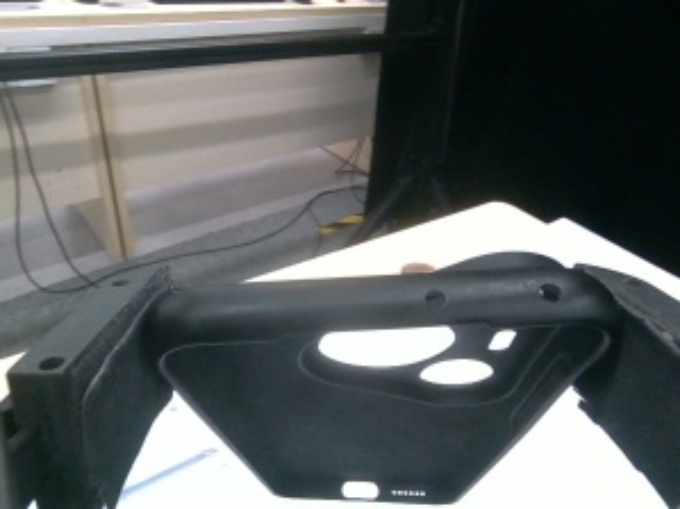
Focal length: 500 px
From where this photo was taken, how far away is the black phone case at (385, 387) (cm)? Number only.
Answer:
11.0
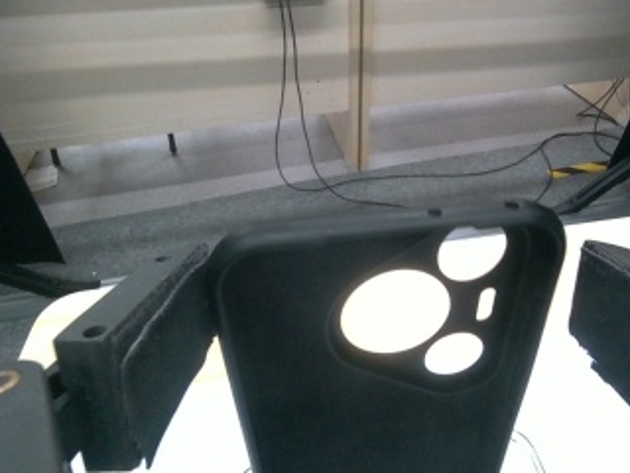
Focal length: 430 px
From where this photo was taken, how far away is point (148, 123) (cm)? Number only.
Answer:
129.1
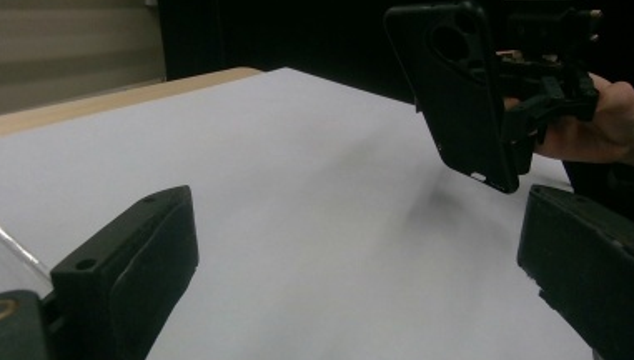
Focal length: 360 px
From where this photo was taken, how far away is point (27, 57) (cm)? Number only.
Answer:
132.1
